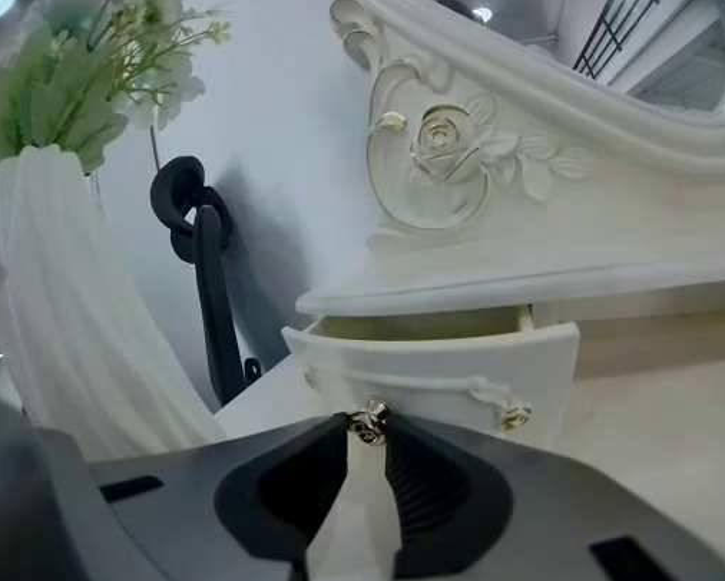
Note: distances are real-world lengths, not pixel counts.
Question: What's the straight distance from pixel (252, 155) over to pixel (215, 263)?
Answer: ~25.0 cm

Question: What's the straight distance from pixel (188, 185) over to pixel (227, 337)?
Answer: ~34.5 cm

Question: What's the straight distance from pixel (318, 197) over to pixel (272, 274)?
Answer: ~20.7 cm

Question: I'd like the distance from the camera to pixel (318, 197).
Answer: ~31.8 cm

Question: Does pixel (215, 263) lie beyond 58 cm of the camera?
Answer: no

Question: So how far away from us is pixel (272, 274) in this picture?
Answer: ~44.4 cm

